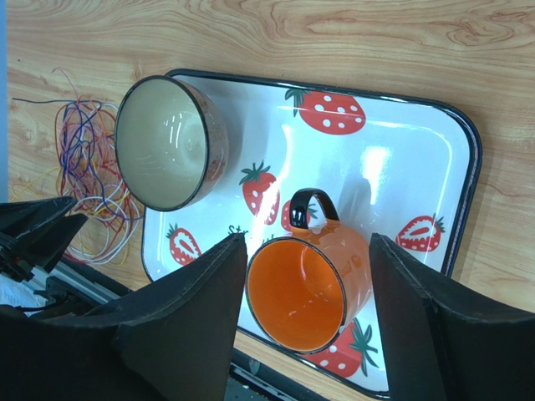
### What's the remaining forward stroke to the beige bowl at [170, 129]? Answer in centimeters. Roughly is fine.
22 centimeters

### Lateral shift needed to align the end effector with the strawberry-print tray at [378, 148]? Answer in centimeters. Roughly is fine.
Right 6 centimeters

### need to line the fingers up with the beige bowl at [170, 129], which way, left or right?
Left

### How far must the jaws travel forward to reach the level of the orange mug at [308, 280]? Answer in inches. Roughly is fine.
3 inches

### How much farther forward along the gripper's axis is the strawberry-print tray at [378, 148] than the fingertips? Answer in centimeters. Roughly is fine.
15 centimeters

